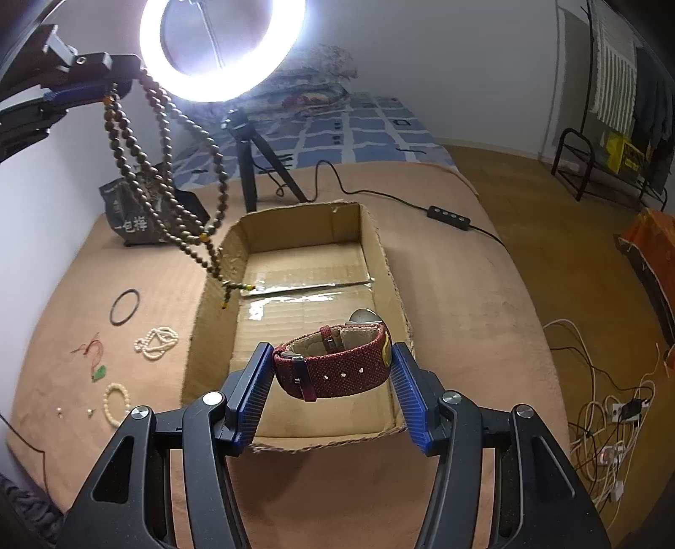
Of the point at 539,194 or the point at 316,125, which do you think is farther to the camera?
the point at 539,194

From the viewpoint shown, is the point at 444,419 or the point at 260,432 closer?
the point at 444,419

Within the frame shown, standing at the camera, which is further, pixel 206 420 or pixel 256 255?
pixel 256 255

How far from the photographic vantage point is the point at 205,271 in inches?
13.67

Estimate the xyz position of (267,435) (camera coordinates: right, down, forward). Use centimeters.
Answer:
(-5.7, 13.5, 19.3)

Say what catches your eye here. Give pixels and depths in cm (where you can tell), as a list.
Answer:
- bead necklace (169, 169)
- red watch (338, 368): 9.7 cm

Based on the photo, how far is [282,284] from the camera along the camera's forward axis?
11.93 inches

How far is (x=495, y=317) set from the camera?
253mm

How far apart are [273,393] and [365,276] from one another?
0.164 metres

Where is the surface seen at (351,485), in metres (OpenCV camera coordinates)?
(0.015, 0.168, 0.164)

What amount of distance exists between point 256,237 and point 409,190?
0.280 metres

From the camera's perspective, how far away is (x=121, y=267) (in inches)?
15.20

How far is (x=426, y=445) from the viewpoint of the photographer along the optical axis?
2.39 inches

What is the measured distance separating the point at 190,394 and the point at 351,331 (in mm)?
145

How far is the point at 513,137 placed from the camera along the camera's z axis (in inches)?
49.30

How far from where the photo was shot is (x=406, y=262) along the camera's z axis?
1.049 ft

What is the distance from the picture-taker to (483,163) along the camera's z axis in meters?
1.237

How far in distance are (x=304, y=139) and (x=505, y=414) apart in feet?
2.693
